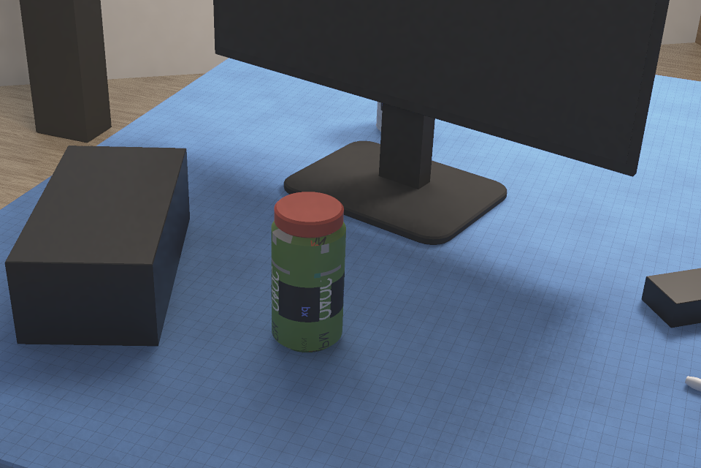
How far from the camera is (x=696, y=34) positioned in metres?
4.052

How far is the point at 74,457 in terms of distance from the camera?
754 mm

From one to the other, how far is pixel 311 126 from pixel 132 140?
0.760 feet

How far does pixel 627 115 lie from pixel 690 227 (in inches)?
8.76

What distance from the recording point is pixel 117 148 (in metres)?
1.038

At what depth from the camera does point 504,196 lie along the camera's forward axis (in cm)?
114.4

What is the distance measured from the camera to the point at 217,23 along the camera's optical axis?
3.997ft

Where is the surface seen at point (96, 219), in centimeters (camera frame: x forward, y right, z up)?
(90.4, -22.9, 1.3)

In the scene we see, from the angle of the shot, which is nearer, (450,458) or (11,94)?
(450,458)

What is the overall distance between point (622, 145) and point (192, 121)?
0.592 metres

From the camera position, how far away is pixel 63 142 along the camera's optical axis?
3.008 meters

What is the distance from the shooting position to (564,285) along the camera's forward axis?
99.3cm

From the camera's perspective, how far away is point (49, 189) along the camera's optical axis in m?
0.952

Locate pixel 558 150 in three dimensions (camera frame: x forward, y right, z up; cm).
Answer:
(100.9, 20.9, 8.4)

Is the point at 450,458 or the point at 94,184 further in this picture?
the point at 94,184

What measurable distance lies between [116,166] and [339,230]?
11.21 inches

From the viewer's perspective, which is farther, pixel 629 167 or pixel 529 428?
pixel 629 167
